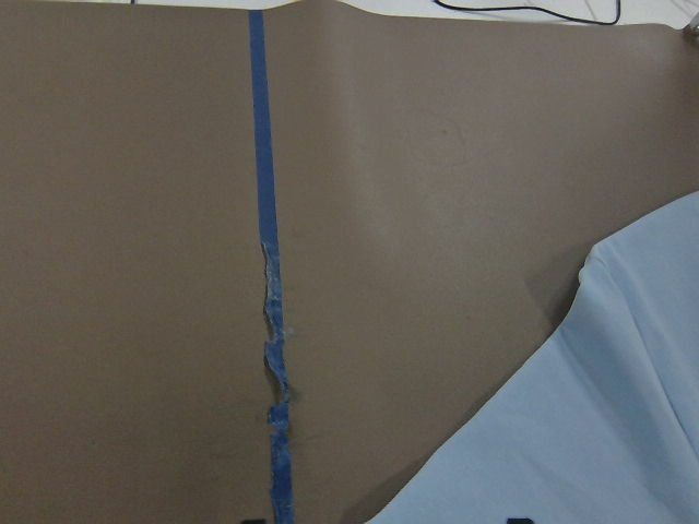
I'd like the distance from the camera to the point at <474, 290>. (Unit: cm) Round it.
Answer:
Approx. 29cm.
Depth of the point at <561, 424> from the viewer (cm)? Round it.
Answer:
Approx. 26cm.
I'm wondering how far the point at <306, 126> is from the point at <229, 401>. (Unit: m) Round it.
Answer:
Approx. 0.18m.
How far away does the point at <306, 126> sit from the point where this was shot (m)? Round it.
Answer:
Approx. 0.32m.
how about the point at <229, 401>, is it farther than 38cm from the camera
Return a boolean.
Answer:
False
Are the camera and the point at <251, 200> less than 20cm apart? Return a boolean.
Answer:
False
